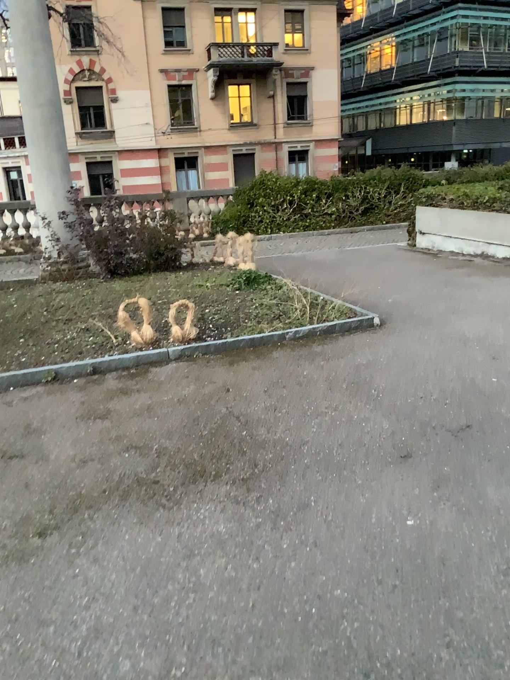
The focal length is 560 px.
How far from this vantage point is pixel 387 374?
3.72 m

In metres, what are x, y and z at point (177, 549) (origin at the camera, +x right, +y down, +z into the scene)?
(-0.30, 0.85, 2.21)

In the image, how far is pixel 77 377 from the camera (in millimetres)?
4055

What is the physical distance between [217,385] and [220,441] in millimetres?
769

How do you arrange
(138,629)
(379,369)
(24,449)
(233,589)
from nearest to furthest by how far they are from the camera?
(138,629) < (233,589) < (24,449) < (379,369)

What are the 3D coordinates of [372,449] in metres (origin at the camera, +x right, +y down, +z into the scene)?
(0.59, 0.58, 2.83)

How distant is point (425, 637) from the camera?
5.72 feet

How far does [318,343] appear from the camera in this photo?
4.41m

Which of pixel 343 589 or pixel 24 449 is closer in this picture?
pixel 343 589

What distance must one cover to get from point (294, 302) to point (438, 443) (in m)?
2.14

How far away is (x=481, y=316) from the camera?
15.5 feet

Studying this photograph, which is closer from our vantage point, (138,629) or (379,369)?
(138,629)

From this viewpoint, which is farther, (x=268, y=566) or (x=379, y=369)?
(x=379, y=369)

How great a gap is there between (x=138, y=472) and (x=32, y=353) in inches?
84.0

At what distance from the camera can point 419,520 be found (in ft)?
7.45

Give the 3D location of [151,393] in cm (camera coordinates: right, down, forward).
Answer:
(-67, 40, 370)

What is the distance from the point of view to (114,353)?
433cm

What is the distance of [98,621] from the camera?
6.22ft

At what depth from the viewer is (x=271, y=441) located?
2.99 metres

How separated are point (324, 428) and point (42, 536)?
4.93ft

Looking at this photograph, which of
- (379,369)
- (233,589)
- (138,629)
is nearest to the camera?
(138,629)

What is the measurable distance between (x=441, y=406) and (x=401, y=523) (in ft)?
3.67

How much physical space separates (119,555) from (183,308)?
8.55ft
